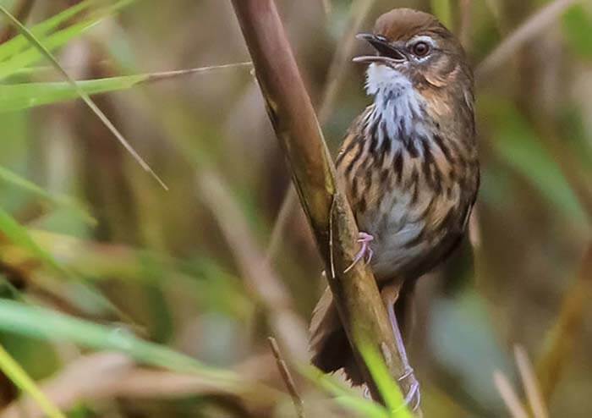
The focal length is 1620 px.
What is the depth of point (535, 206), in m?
0.699
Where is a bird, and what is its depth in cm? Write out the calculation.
Position in the image: (404, 171)
Opposite edges: (357, 384), (431, 15)
Size in the image = √((431 - 357)² + (384 - 15)²) = 376 px
True size ≈ 13.0 cm
Depth = focal length · true size / size in the image = 1620 · 13.0 / 376 = 56.0 cm
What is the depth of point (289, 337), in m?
0.610
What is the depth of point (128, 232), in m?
0.645
